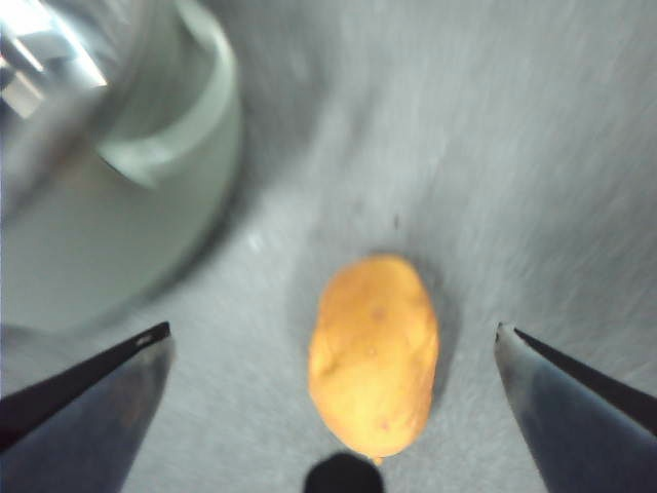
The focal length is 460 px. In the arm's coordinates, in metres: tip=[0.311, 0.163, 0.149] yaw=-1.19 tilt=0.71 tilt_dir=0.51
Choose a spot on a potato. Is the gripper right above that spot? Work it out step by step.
Potato: pixel (375, 354)
Going straight down, the gripper lands at: (353, 358)
Gap right in the image ≈ 0.009 m
Gap up in the image ≈ 0.002 m
Image right, in the arm's axes = (cos(yaw), sin(yaw)) = (cos(-1.19), sin(-1.19)) = (0.372, -0.928)
Image up, in the arm's axes = (-sin(yaw), cos(yaw)) = (0.928, 0.372)
Move = gap right × image right + gap up × image up = 0.009 × (0.372, -0.928) + 0.002 × (0.928, 0.372) = (0.005, -0.008) m
Goal = tip + move = (0.311, 0.163) + (0.005, -0.008) = (0.316, 0.155) m
Distance to move = √(0.005² + (-0.008)²) = 0.009 m
Lined up (within 0.02 m)? 0.009 < 0.02, so yes
